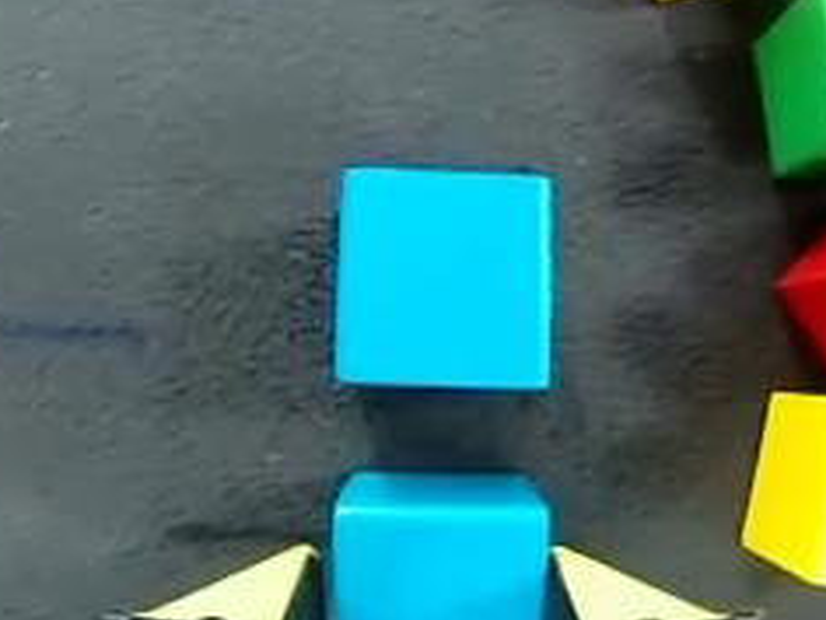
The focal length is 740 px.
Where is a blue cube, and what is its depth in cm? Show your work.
Location: (446, 246)
Edges: (441, 388), (449, 171)
Span in pixels = √((449 - 441)² + (388 - 171)²) = 217 px
Real span ≈ 3.0 cm
Distance from the camera = focal length × real span / span in pixels = 740 × 3.0 / 217 = 10.2 cm
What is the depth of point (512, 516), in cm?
9.8
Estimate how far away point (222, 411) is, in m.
0.129
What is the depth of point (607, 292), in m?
0.132
